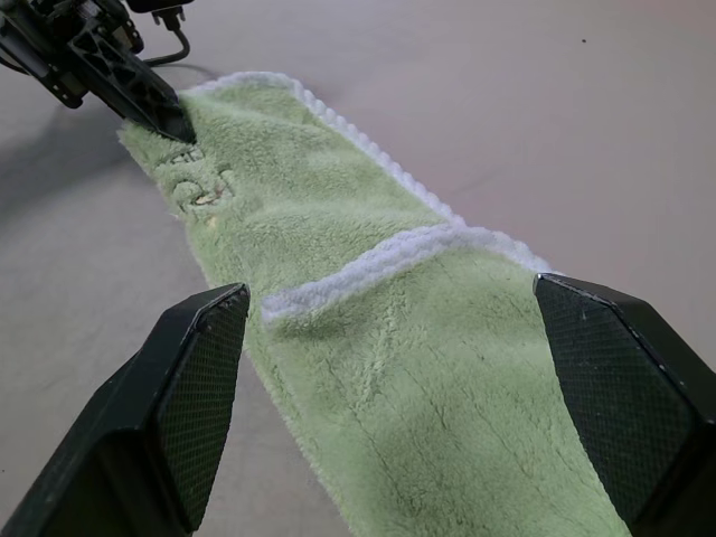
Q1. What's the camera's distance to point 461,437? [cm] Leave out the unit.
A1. 15.6

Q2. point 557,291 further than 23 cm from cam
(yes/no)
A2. no

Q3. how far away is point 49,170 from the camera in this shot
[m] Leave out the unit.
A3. 0.279

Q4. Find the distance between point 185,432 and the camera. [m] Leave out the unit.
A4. 0.065

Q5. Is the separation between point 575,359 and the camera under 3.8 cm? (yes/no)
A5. no

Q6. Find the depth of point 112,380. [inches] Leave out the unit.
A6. 2.5

